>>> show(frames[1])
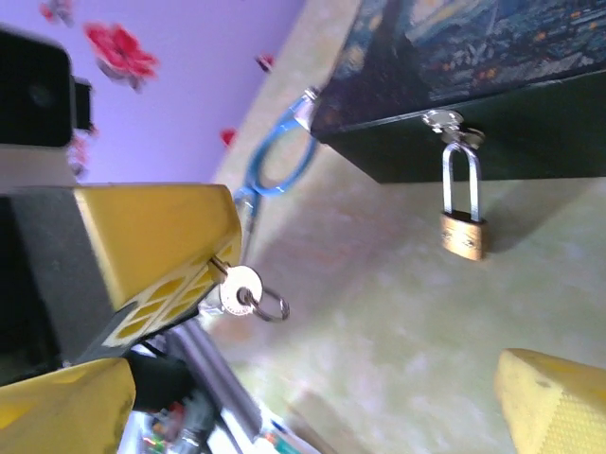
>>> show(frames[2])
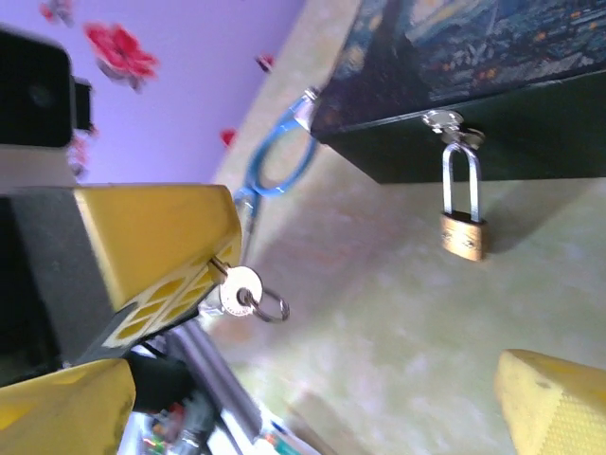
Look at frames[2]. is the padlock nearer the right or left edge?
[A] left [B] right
B

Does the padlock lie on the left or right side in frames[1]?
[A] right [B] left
A

